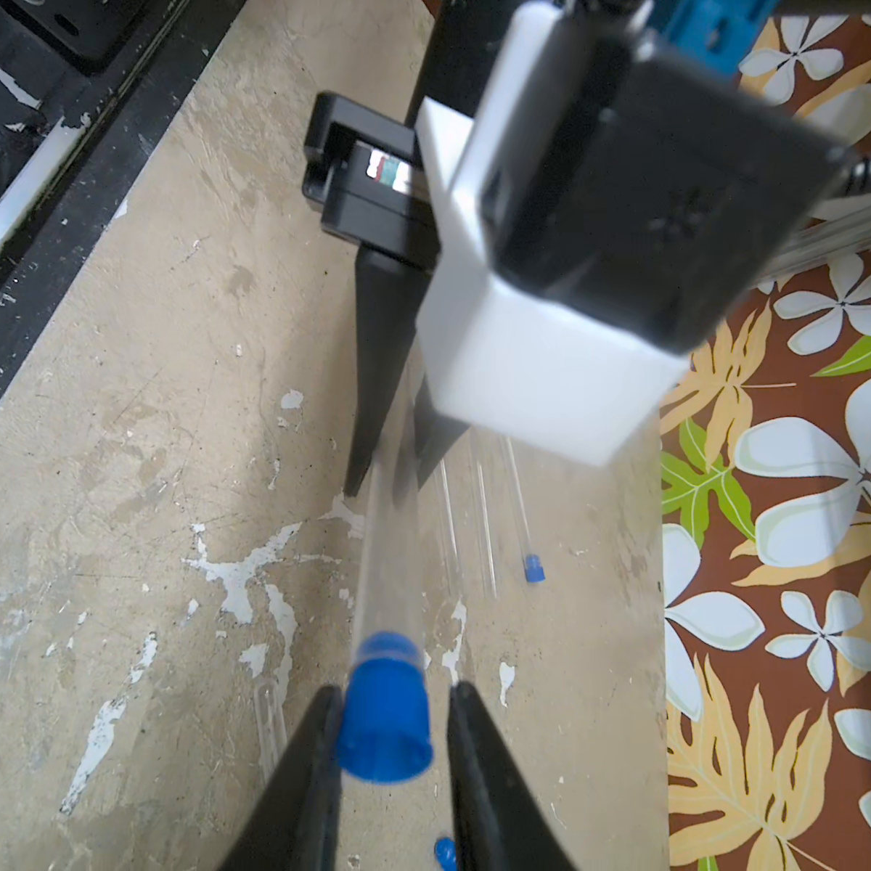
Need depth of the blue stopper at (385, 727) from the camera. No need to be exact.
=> 8 centimeters.
